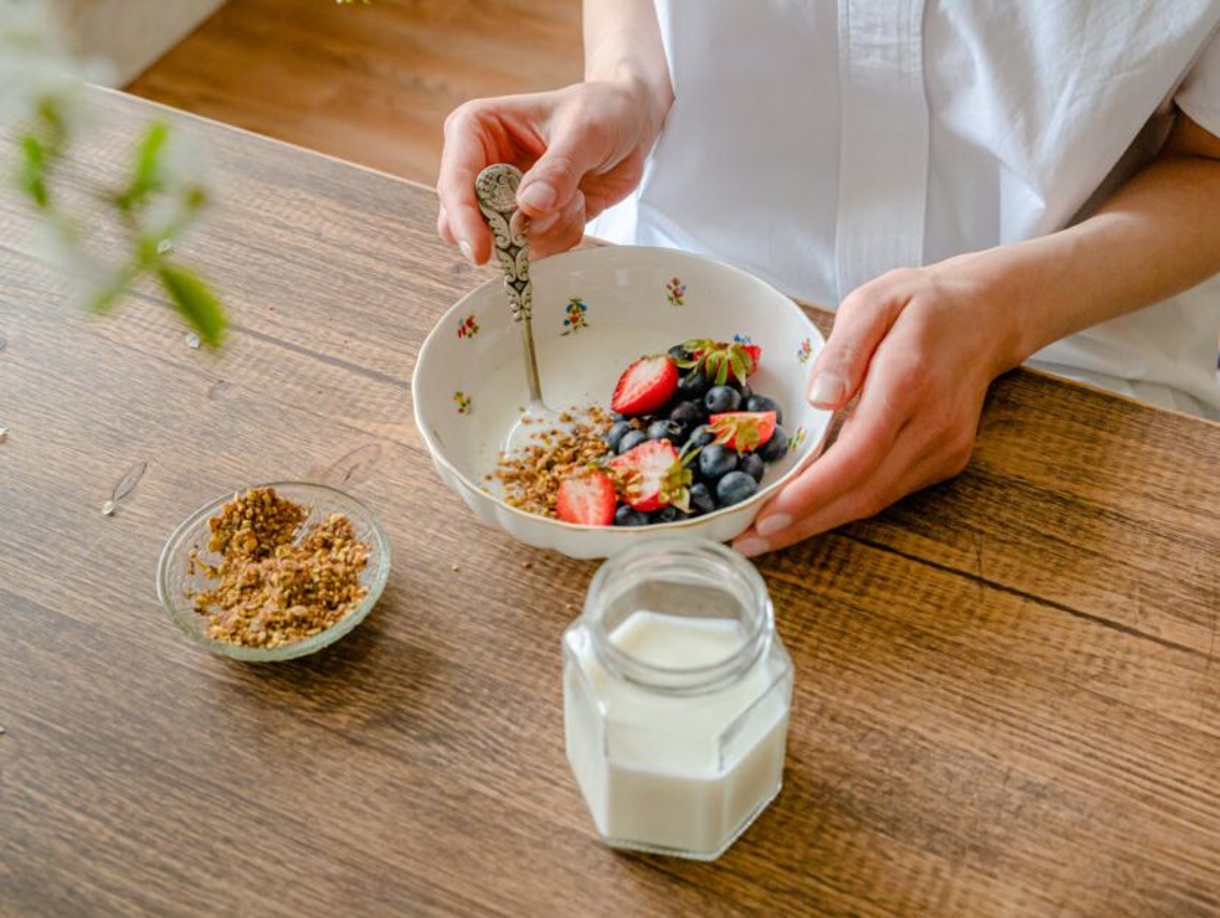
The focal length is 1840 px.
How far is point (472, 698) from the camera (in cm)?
73.8
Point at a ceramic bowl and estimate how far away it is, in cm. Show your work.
Pixel: (591, 363)
Edge pixels: (415, 407), (817, 334)
Size in pixels = √((817 - 415)² + (407 - 334)²) = 409 px
Real size ≈ 19.6 cm
Distance = focal length · real size / size in pixels = 1840 · 19.6 / 409 = 88.2 cm
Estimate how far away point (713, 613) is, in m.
0.68
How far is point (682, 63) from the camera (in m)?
0.99
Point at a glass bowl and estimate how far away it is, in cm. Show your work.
Pixel: (196, 582)
Edge pixels: (158, 594), (387, 541)
Size in pixels = √((387 - 158)² + (594 - 541)²) = 235 px
Real size ≈ 9.9 cm
Distance = focal length · real size / size in pixels = 1840 · 9.9 / 235 = 77.5 cm
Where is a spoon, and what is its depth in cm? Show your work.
Pixel: (516, 290)
Edge pixels: (499, 163), (534, 439)
Size in pixels = √((534 - 499)² + (439 - 163)²) = 278 px
Real size ≈ 13.0 cm
Distance = focal length · real size / size in pixels = 1840 · 13.0 / 278 = 86.0 cm
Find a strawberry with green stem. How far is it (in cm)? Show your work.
Pixel: (654, 476)
Edge pixels: (610, 467), (690, 483)
Size in pixels = √((690 - 610)² + (483 - 467)²) = 82 px
Real size ≈ 3.5 cm
Distance = focal length · real size / size in pixels = 1840 · 3.5 / 82 = 78.5 cm
